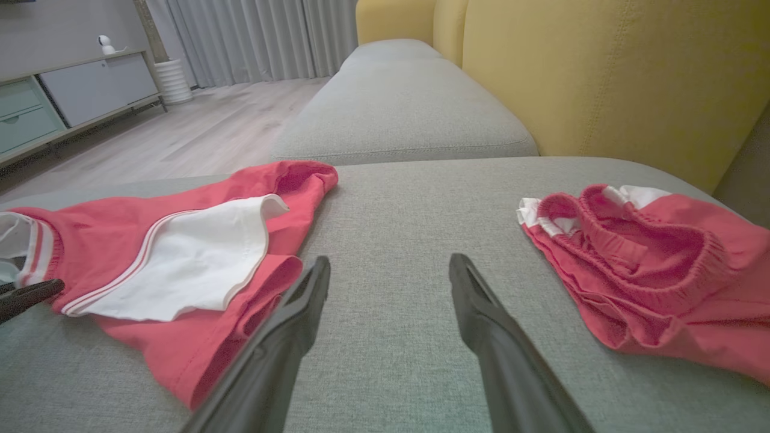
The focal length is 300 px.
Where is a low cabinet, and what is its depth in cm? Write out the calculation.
Position in the image: (72, 91)
Edge pixels: (62, 65), (81, 131)
Size in pixels = √((81 - 62)² + (131 - 65)²) = 69 px
Physical size ≈ 39.8 cm
Depth = focal length × physical size / size in pixels = 300 × 39.8 / 69 = 173.0 cm
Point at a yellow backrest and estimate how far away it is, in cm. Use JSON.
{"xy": [601, 73], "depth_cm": 43.6}
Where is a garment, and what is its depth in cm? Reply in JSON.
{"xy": [120, 240], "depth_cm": 25.1}
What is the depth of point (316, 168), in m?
0.32
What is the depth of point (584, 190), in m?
0.23
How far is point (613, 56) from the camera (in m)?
0.42
